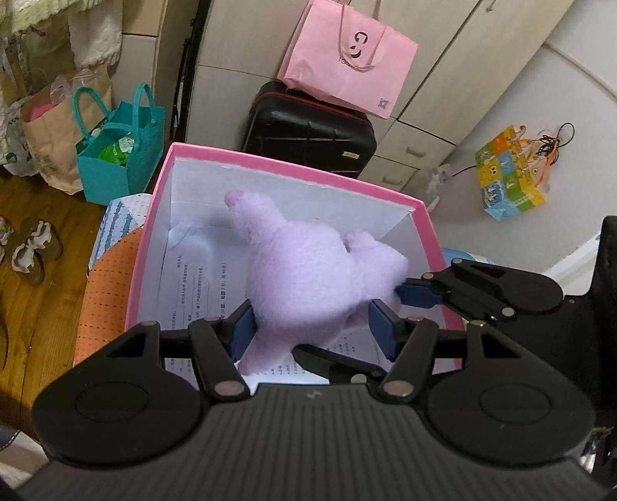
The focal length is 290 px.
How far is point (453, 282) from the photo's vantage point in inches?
6.25

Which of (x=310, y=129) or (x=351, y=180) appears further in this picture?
(x=310, y=129)

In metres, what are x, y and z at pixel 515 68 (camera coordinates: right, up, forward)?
(0.763, 0.634, 0.730)

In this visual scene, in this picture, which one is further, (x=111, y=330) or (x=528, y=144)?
(x=528, y=144)

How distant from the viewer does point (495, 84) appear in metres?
0.803

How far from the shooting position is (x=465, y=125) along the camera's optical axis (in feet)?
3.225

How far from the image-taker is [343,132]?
73.0 cm

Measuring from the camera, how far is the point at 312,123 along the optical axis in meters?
0.699

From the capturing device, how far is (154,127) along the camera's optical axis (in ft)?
2.309

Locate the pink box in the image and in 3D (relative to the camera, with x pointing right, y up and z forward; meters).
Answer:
[420,216], at (0.093, 0.018, 0.233)

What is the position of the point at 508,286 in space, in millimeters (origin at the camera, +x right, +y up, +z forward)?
(115, -28, 138)

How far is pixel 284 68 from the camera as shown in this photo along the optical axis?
637mm

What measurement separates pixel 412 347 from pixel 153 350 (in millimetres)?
79

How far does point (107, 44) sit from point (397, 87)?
0.897 m

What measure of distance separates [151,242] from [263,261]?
0.069 metres

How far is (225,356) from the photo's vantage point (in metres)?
0.075

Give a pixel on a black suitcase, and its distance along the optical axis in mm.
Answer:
(308, 126), 698 mm

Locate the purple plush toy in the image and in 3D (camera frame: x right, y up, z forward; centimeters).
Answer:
(304, 278), at (-0.3, -1.8, 13.1)

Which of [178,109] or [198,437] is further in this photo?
[178,109]

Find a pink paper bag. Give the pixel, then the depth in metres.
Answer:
[347, 58], 0.630 metres

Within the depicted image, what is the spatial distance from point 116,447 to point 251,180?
18.1 centimetres
